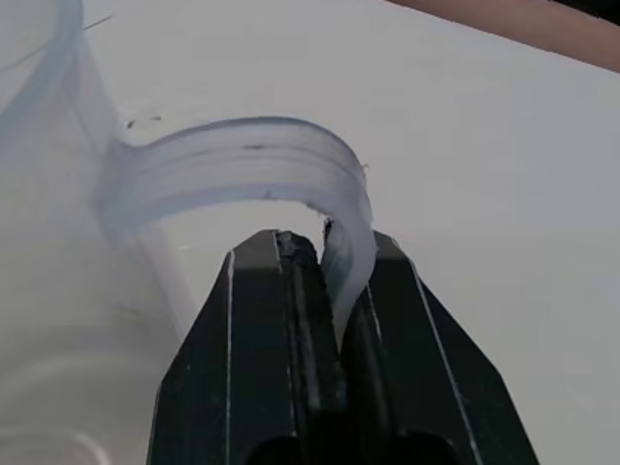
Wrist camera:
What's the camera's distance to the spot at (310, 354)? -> Approx. 6.4 cm
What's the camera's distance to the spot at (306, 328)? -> Approx. 6.6 cm
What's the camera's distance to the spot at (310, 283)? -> Approx. 7.2 cm
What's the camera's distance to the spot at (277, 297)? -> Approx. 6.8 cm
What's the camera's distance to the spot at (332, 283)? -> Approx. 7.2 cm
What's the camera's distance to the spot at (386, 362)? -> Approx. 6.2 cm
